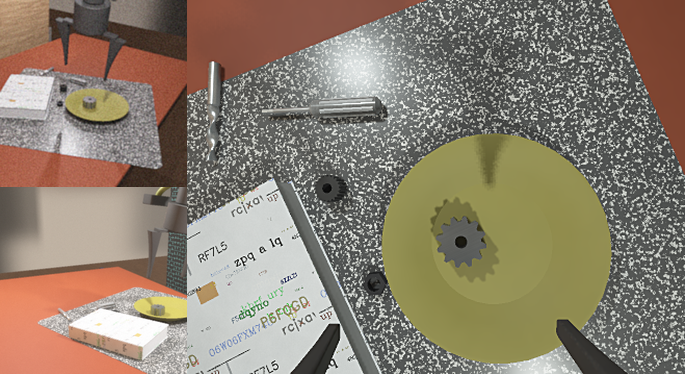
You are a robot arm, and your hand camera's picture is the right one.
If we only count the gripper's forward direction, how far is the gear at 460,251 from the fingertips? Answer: 3.4 in or so.
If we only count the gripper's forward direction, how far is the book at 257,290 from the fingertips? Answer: 3.7 in or so.
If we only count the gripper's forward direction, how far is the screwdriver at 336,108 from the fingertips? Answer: 5.0 in or so.
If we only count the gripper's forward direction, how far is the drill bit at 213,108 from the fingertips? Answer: 5.8 in or so.
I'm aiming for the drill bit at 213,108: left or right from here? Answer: Confirmed: left.
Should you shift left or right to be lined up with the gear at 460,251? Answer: The answer is right.
